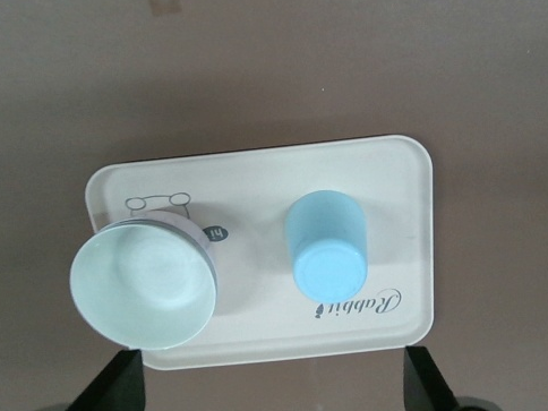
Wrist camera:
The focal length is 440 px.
Query: is the gripper right of the bowl @ (143, 288)
(A) No
(B) Yes
Result: B
Query: how far away is the bowl @ (143, 288) from the camera in this shot
(A) 238mm
(B) 697mm
(C) 408mm
Result: C
